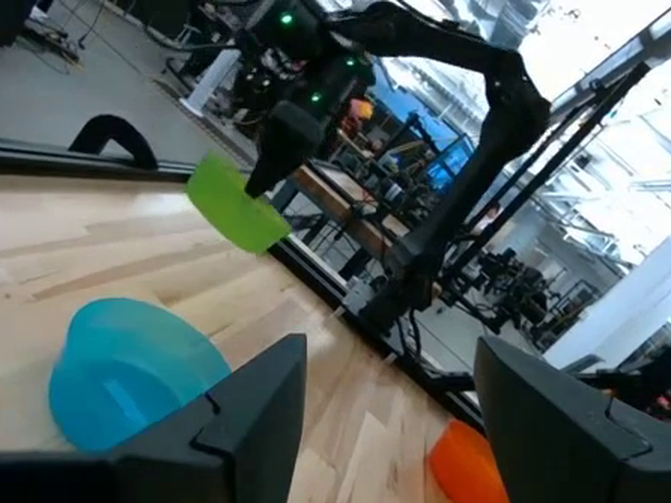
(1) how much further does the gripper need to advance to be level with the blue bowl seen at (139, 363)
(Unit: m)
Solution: Still 0.152 m.
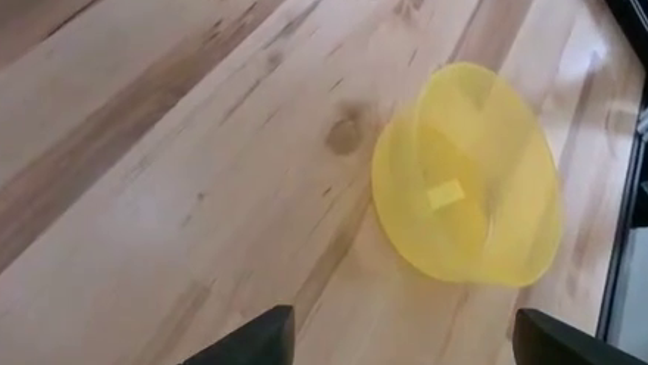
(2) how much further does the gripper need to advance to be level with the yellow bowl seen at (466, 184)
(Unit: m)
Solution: Still 0.196 m.
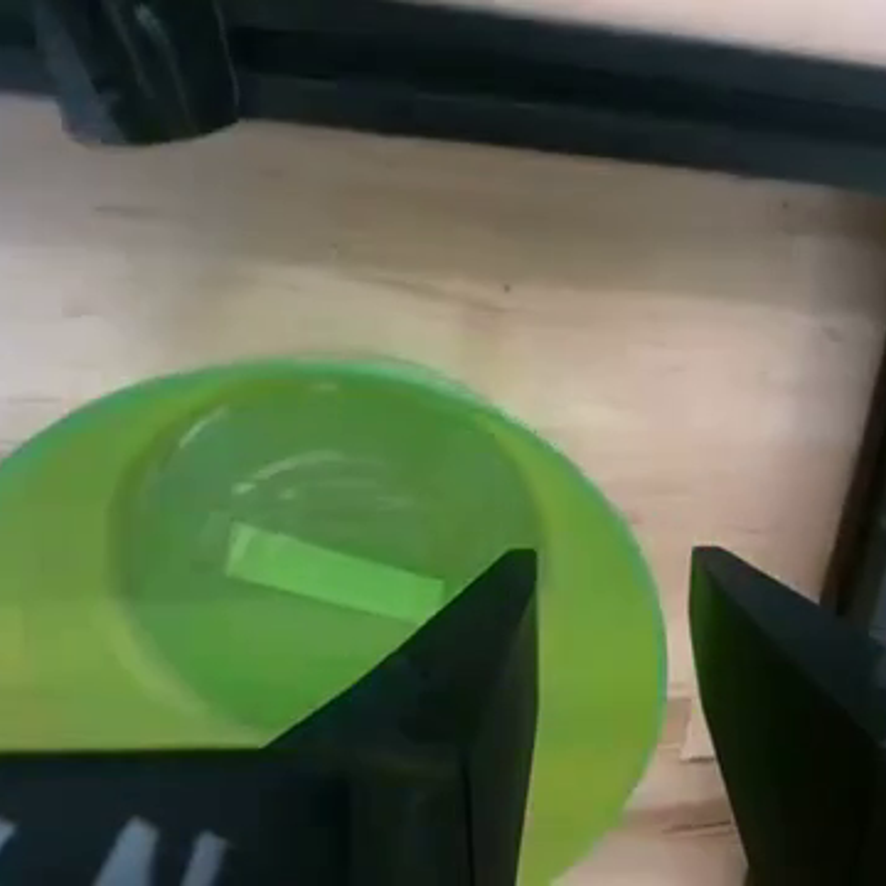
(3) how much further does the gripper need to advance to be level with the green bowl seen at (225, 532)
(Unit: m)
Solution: Still 0.052 m.
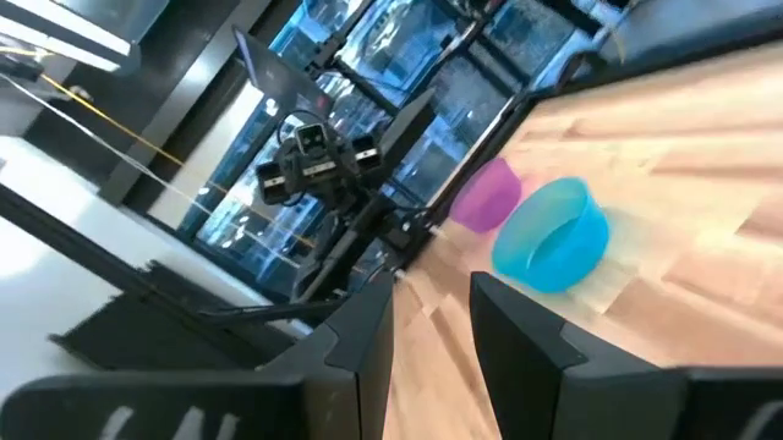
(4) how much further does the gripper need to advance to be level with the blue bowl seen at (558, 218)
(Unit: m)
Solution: Still 0.309 m.
